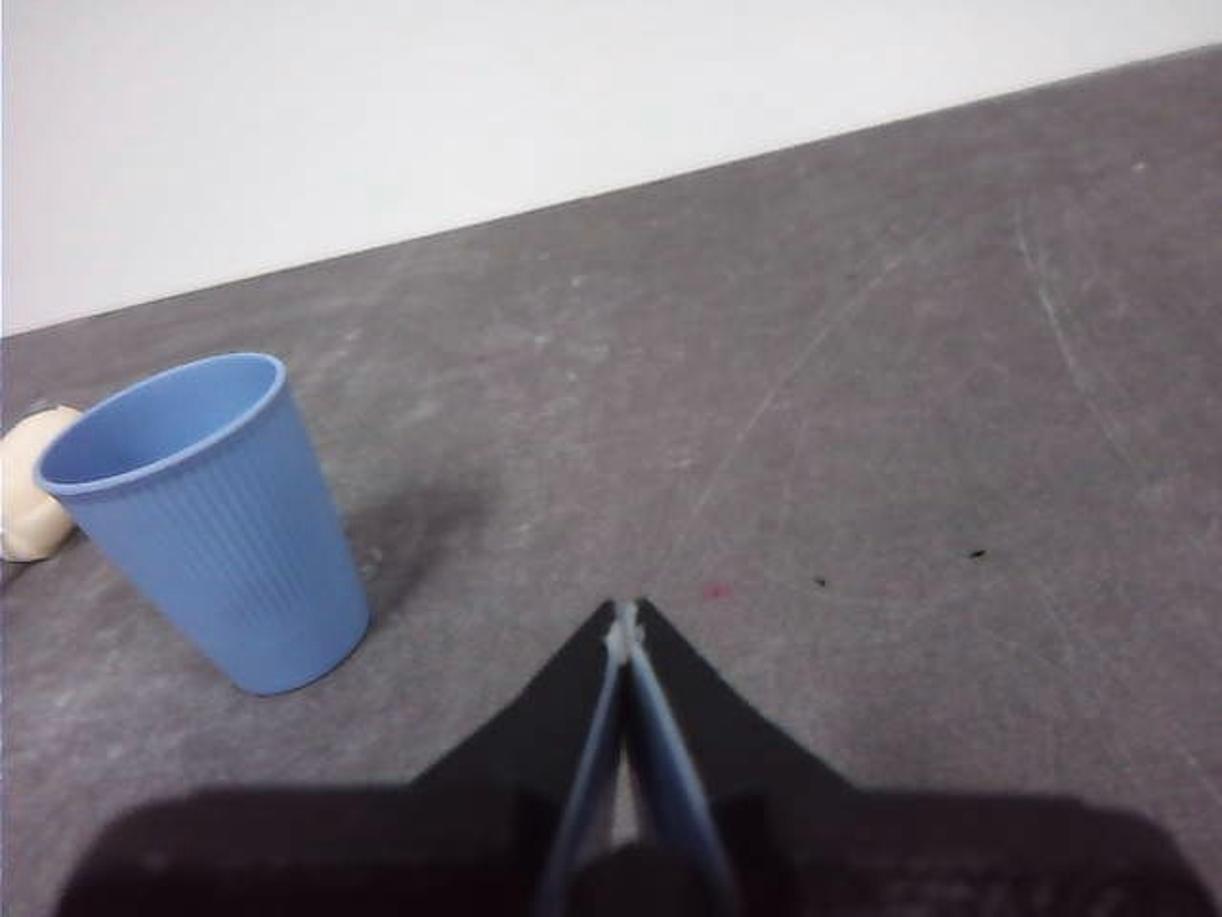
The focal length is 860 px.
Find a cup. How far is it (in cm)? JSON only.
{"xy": [188, 472], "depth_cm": 26.4}
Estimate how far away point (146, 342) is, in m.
0.70
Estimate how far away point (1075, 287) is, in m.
0.41
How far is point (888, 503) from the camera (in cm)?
32.1
